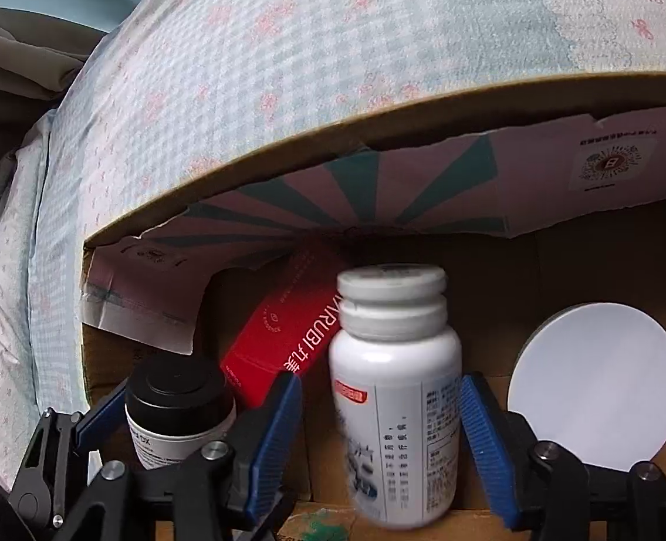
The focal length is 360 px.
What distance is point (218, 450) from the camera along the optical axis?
0.251 feet

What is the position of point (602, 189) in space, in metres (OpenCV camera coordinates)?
(0.097, -0.031, 0.101)

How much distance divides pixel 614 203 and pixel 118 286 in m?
0.26

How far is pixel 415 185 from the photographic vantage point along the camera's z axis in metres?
0.11

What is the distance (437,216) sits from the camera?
0.13 m

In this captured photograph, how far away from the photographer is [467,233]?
16.0cm

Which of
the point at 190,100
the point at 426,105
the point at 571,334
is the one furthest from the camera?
the point at 190,100

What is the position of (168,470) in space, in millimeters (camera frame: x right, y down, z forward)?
(-44, 50, 75)

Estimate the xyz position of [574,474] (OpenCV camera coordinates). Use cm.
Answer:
(5.2, 4.5, 5.7)

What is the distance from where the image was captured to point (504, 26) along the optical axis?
0.16m

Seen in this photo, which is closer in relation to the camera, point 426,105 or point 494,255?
point 426,105

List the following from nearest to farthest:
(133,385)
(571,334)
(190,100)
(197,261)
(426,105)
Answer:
(426,105)
(571,334)
(133,385)
(197,261)
(190,100)

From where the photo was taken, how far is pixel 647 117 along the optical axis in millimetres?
58

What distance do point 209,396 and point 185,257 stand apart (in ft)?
0.29

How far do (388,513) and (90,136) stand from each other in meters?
0.59

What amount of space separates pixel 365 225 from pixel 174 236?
3.59 inches

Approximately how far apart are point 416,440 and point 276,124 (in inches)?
8.30

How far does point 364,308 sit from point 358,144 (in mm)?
57

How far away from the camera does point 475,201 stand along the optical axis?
0.12 m

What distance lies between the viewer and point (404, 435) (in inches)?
4.62

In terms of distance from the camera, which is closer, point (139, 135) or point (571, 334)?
point (571, 334)

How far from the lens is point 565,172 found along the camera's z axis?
3.59 inches
